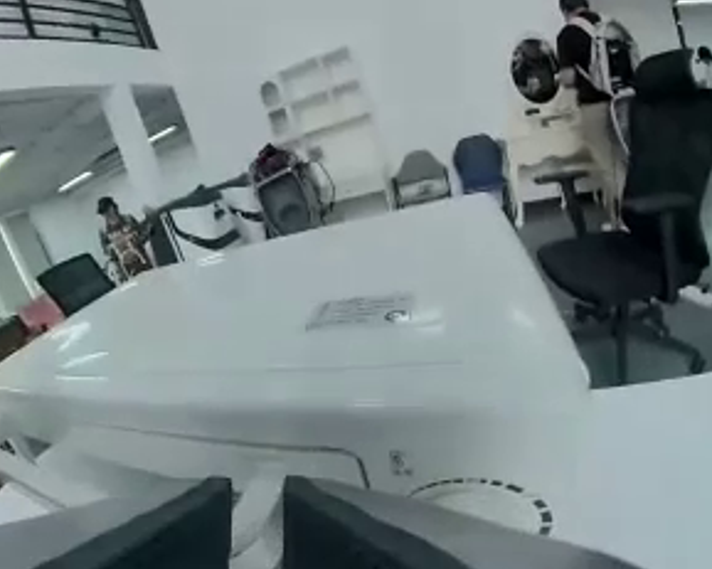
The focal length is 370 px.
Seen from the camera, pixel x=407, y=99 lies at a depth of 10.8 feet.
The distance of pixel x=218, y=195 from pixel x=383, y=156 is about 5.3 feet.
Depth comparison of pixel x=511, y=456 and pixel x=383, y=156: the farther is pixel x=383, y=156.
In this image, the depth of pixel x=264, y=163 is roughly 8.1 feet.
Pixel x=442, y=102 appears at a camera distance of 10.8 feet.
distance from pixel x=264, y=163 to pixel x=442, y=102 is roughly 6.0 feet
